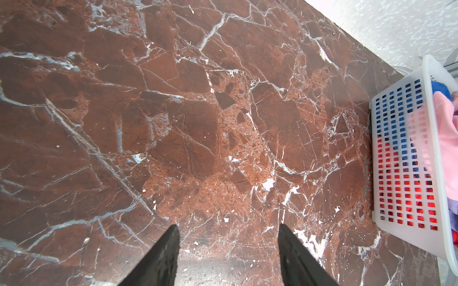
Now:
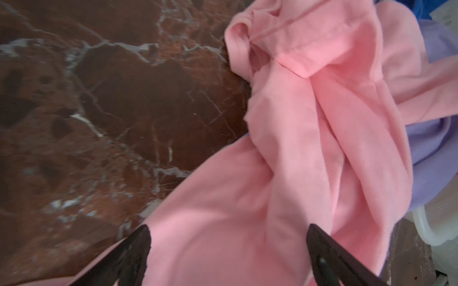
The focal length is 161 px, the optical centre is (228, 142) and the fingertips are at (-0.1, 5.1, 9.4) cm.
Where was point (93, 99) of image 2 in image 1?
[256, 108]
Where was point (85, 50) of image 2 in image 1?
[258, 82]
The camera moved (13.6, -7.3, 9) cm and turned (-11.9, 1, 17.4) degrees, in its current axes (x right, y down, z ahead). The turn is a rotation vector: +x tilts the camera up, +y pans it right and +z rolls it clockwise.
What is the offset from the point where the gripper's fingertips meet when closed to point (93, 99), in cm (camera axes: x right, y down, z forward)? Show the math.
Match in image 1: (256, 108)
Lens distortion: small
Without the rotation = (256, 108) rotated by (11.9, -1, -17.4) degrees = (238, 64)
Disparity in x = 238 - 93 = 145 px
Pixels from centre = 238 - 228 = 10 px
Depth = (focal length * move right - pixels from centre * move ahead) / disparity = (161 * 13.6 - 10 * 9) / 145 = (2189.6 - 90) / 145 = 2099.6 / 145 = 14.5 cm
Right of the camera ~ -12.2 cm
Down from the camera ~ -3.7 cm
Offset = (right, down, depth) - fingertips = (-12.2, -3.7, 14.5) - (-0.1, 5.1, 9.4) = (-12.1, -8.8, 5.1) cm
If I closed now, would that point be between the fingertips? no
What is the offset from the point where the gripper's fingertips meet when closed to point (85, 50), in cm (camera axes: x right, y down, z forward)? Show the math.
Match in image 1: (258, 82)
Lens distortion: small
Without the rotation = (258, 82) rotated by (11.9, -1, -17.4) degrees = (232, 34)
Disparity in x = 232 - 85 = 147 px
Pixels from centre = 232 - 228 = 4 px
Depth = (focal length * move right - pixels from centre * move ahead) / disparity = (161 * 13.6 - 4 * 9) / 147 = (2189.6 - 36) / 147 = 2153.6 / 147 = 14.7 cm
Right of the camera ~ -13.1 cm
Down from the camera ~ -7.9 cm
Offset = (right, down, depth) - fingertips = (-13.1, -7.9, 14.7) - (-0.1, 5.1, 9.4) = (-13.0, -13.0, 5.3) cm
If I closed now, would that point be between the fingertips? no
